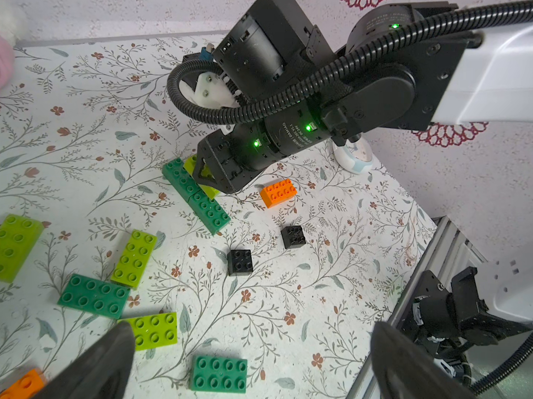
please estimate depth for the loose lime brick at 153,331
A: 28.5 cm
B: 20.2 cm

A

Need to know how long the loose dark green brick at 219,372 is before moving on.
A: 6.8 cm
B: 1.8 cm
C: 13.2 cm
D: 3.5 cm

A

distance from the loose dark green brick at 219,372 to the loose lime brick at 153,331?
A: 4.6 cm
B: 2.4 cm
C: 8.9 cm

C

